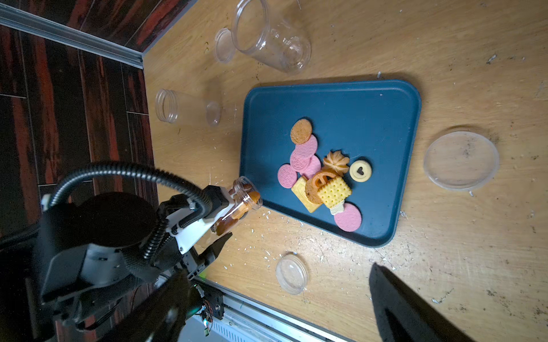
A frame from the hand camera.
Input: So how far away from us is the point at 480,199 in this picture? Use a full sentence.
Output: The point at 480,199 lies at roughly 21.8 cm from the camera.
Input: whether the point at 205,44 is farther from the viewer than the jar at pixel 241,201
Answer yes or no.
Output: yes
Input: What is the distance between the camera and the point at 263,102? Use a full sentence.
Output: The point at 263,102 has a depth from the camera of 38.6 cm.
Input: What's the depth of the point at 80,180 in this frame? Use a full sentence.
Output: The distance between the lens and the point at 80,180 is 14.6 cm.
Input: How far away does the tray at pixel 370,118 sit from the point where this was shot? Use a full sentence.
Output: The tray at pixel 370,118 has a depth from the camera of 27.5 cm.
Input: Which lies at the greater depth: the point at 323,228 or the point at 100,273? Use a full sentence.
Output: Of the point at 323,228 and the point at 100,273, the one farther from the camera is the point at 323,228.
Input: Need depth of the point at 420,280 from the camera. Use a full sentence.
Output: In this image, the depth of the point at 420,280 is roughly 25.7 cm.
